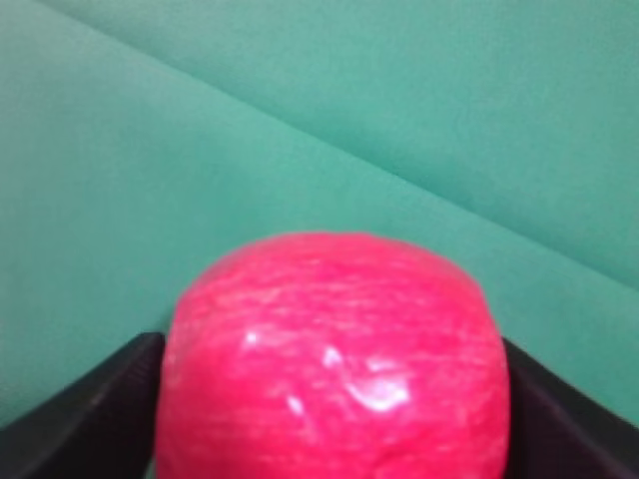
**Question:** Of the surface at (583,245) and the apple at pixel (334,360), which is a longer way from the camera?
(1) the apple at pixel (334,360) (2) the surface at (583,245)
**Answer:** 2

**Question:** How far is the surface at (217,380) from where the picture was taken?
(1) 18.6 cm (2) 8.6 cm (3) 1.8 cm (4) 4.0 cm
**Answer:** 2

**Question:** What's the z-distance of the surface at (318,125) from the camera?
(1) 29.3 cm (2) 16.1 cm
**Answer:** 2

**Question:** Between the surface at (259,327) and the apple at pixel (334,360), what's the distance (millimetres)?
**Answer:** 15 mm.

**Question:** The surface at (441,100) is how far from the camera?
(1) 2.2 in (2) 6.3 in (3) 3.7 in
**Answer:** 2

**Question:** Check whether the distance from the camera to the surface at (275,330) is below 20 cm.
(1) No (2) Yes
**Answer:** 2

